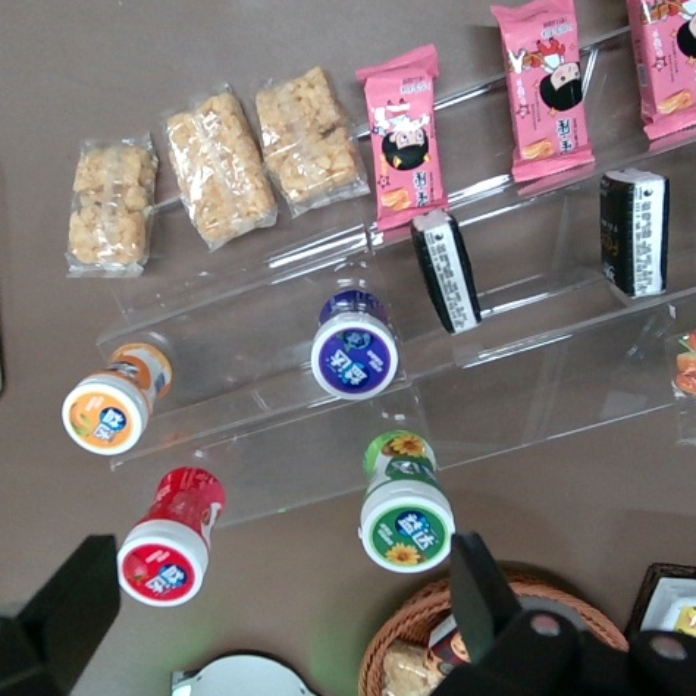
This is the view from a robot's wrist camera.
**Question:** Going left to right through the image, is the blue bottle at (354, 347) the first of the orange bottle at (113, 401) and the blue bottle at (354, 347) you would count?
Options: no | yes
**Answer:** no

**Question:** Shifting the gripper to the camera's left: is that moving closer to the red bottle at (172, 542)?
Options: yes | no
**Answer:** yes

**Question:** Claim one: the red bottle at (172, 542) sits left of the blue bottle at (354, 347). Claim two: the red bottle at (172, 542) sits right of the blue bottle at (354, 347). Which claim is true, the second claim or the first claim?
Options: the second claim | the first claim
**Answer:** the first claim

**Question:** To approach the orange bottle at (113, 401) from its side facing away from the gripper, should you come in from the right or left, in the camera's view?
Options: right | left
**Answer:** left

